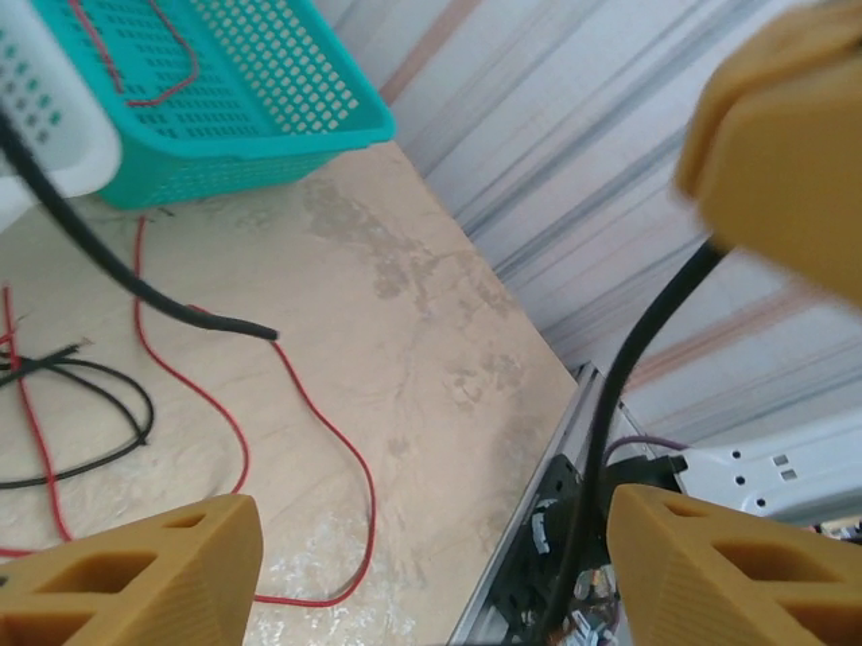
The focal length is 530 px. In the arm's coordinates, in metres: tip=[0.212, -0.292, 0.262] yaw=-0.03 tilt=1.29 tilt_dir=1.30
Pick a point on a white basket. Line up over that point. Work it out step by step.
White basket: pixel (73, 140)
Where the gripper would land: (430, 511)
Gap right in the picture ≈ -0.112 m
Gap up in the picture ≈ 0.200 m
Picture right, in the arm's axes = (cos(yaw), sin(yaw)) = (cos(-0.03), sin(-0.03)) = (1.000, -0.030)
Picture up, in the arm's axes = (-sin(yaw), cos(yaw)) = (0.030, 1.000)
Move = gap right × picture right + gap up × picture up = -0.112 × (1.000, -0.030) + 0.200 × (0.030, 1.000) = (-0.106, 0.203) m
Target = tip + move = (0.212, -0.292) + (-0.106, 0.203) = (0.106, -0.089) m
Distance to move = √((-0.106)² + 0.203²) = 0.229 m
Lined up before the move (within 0.02 m)? 0.229 ≥ 0.02, so no
